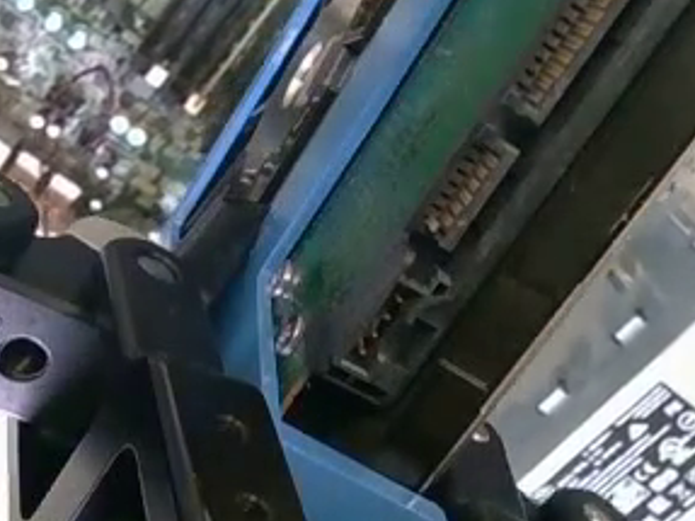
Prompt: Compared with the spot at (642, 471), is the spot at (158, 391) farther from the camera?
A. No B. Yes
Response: A.

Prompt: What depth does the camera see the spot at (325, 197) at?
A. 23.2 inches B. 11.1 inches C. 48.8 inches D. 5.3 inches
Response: D.

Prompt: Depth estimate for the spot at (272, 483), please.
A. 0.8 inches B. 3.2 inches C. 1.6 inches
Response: B.

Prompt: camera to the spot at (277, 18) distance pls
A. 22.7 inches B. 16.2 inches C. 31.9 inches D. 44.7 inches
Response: B.

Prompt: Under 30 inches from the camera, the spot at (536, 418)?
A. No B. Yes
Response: B.

